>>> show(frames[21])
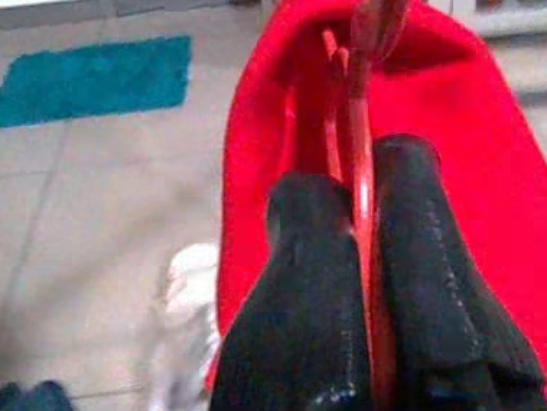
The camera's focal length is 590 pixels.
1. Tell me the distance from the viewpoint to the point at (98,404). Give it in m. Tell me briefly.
Looks like 0.908 meters.
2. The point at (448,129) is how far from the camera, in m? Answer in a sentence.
The depth is 0.146 meters.
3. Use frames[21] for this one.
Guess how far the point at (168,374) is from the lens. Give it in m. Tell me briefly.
About 0.880 meters from the camera.
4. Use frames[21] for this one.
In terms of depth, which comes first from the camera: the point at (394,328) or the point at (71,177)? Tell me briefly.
The point at (394,328), it seems.
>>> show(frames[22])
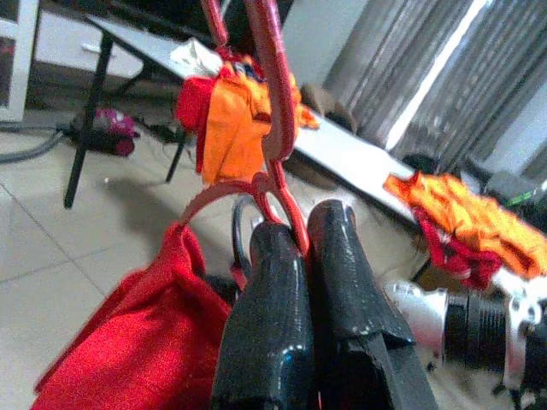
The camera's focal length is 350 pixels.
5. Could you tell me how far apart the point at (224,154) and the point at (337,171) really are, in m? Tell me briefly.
Roughly 0.300 meters in a straight line.
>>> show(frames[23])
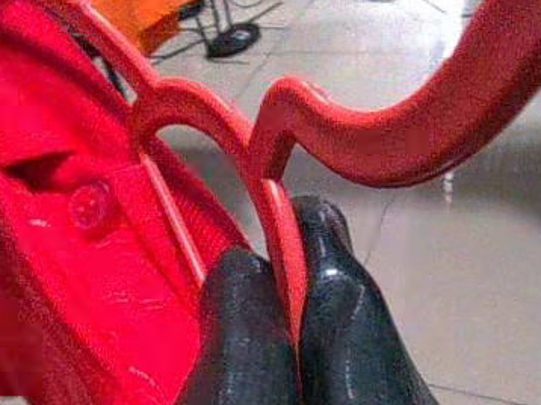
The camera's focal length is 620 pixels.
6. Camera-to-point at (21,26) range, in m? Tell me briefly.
About 0.165 meters.
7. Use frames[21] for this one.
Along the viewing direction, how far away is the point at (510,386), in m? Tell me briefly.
Estimated at 0.061 meters.
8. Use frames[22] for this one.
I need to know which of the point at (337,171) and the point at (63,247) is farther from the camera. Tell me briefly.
The point at (63,247), by depth.
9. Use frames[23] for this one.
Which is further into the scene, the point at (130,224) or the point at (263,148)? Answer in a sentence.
The point at (130,224) sits farther back.
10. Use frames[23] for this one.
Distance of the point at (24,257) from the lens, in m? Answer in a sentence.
I'd estimate 0.137 meters.
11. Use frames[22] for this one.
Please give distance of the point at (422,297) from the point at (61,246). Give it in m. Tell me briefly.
About 1.214 meters, straight-line.
